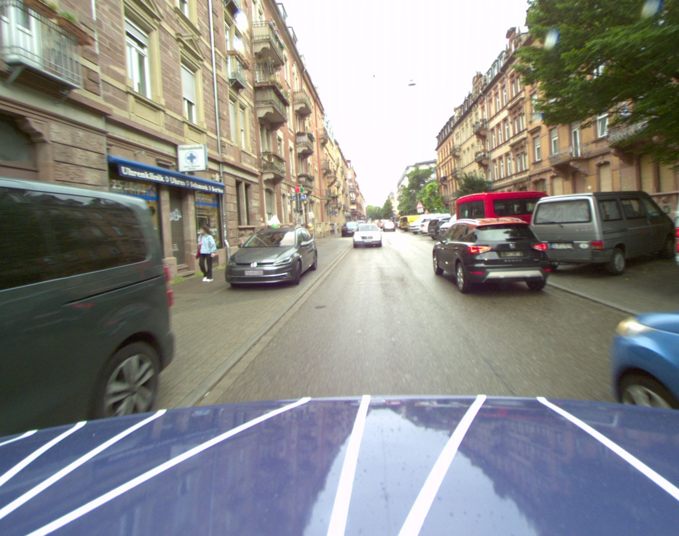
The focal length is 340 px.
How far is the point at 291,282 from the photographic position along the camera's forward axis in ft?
27.7

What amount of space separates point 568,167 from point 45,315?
2812 cm

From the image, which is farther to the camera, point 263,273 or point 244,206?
point 244,206

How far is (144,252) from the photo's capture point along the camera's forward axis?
123 inches

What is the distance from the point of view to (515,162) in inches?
1210

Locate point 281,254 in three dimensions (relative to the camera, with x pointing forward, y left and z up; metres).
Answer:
(8.71, 1.39, 0.37)

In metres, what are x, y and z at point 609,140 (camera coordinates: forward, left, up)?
(18.10, -15.97, 7.43)

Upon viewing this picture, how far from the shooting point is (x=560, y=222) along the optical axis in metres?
7.72

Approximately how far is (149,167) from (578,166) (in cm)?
2357

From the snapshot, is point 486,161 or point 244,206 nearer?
point 244,206

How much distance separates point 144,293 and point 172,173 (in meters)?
8.52

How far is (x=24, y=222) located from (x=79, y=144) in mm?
6227

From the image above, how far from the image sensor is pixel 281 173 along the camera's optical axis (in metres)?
19.7

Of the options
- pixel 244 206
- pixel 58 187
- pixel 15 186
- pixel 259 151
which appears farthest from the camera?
pixel 259 151

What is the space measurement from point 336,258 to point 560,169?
18393 millimetres

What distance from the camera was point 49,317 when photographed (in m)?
2.21

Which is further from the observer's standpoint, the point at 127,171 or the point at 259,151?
the point at 259,151

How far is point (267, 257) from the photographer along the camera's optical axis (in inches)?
338

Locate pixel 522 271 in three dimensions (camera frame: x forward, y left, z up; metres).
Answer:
(6.07, -3.40, -0.06)

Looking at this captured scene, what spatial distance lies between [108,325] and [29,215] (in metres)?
0.87

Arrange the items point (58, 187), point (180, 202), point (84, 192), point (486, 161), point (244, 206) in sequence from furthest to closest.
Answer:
point (486, 161)
point (244, 206)
point (180, 202)
point (84, 192)
point (58, 187)

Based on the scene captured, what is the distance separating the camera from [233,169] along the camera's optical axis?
14.2m

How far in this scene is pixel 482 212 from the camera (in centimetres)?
1295
